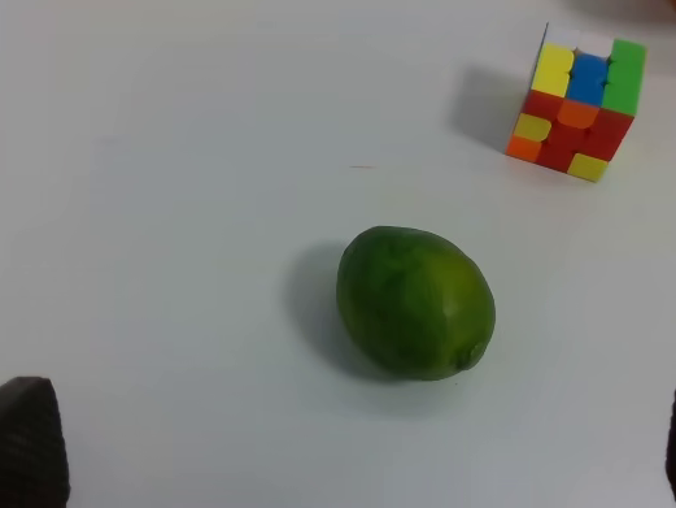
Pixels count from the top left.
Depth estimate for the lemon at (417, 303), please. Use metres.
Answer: 0.280
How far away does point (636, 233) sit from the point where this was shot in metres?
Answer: 0.362
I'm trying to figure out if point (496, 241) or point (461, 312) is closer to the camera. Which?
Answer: point (461, 312)
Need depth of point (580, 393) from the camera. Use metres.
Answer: 0.315
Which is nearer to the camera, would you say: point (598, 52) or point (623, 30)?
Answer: point (598, 52)
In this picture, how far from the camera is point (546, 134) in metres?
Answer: 0.365
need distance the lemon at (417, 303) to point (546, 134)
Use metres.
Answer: 0.131
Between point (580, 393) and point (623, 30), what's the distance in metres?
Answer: 0.236
